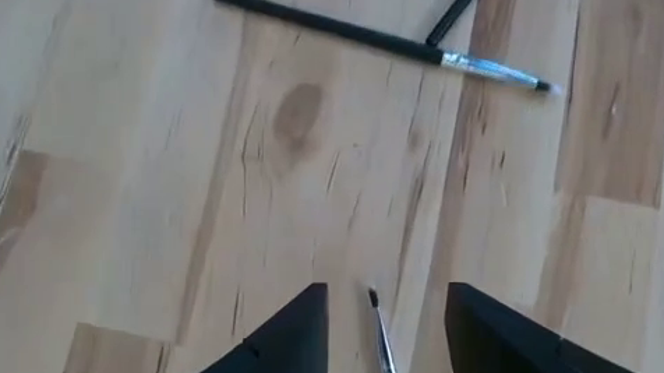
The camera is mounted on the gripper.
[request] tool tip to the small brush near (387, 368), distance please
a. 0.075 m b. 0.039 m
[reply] a. 0.075 m
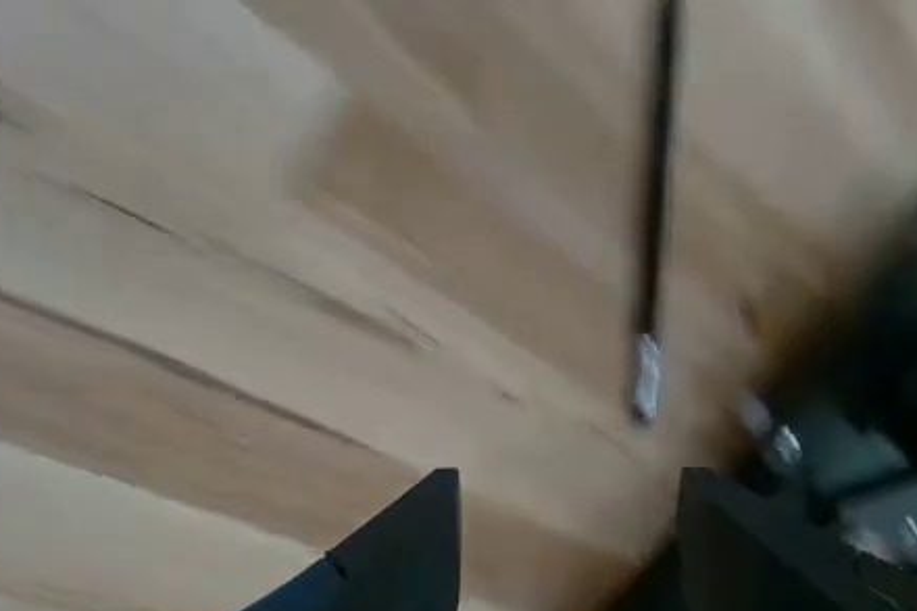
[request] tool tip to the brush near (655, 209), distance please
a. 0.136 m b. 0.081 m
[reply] a. 0.136 m
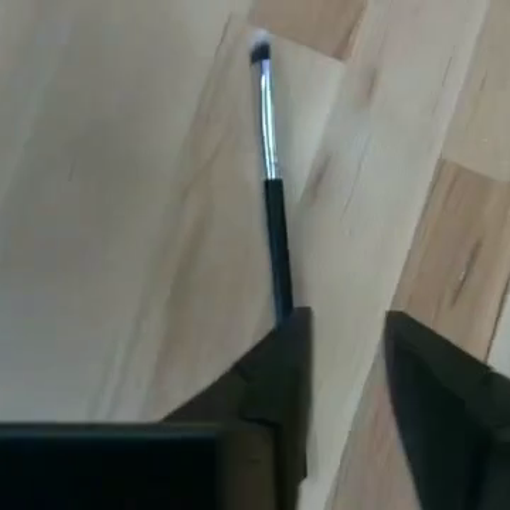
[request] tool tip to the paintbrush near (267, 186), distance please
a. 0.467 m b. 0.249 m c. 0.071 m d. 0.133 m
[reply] c. 0.071 m
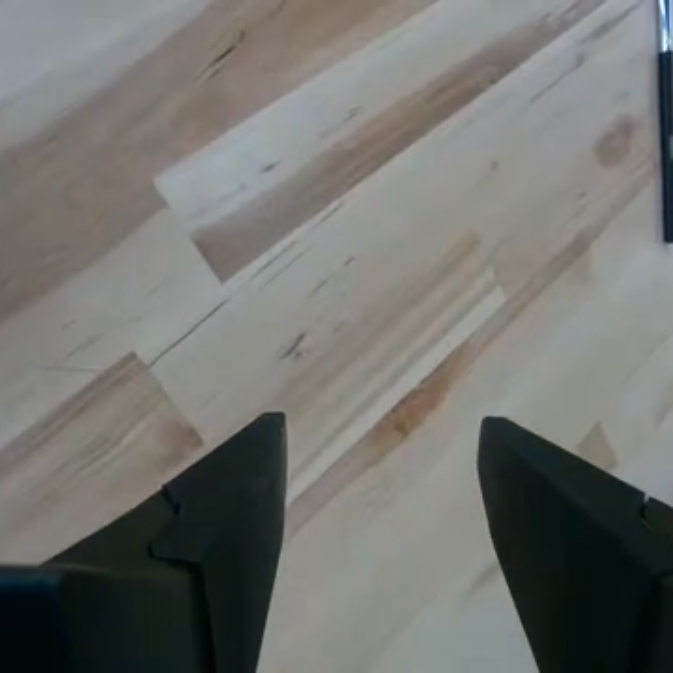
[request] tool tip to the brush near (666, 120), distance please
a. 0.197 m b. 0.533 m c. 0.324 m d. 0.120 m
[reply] c. 0.324 m
